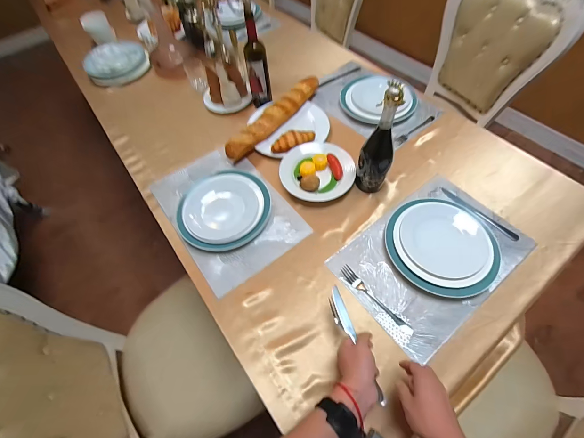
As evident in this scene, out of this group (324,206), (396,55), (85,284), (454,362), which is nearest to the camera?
(454,362)

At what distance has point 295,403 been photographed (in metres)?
0.565

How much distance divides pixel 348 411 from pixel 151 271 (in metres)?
1.667

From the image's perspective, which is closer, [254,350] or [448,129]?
[254,350]

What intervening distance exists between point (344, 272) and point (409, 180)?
36.7 centimetres

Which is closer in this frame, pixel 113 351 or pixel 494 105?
pixel 113 351

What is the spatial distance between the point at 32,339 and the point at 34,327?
0.032 meters

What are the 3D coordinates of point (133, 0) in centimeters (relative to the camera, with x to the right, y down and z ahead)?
(-87.8, -120.5, 153.0)

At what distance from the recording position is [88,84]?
1236mm

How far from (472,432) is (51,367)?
4.166ft

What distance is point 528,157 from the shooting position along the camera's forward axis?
0.846 m

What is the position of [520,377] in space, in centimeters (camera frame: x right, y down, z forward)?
(74.3, 51.4, 90.2)

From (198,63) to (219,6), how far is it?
0.732 ft

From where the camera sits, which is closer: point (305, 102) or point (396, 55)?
point (305, 102)

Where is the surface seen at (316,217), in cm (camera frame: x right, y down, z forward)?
(6.9, -0.3, 79.3)

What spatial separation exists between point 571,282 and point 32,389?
2.393m

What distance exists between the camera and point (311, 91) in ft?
3.372

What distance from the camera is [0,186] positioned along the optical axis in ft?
5.323

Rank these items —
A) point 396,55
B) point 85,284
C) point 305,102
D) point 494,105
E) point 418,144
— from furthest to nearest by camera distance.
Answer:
point 396,55
point 85,284
point 494,105
point 305,102
point 418,144

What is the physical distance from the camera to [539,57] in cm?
104.1

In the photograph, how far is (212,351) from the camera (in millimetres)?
1003

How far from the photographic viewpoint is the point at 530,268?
679 mm

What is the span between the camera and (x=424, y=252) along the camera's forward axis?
0.697 meters
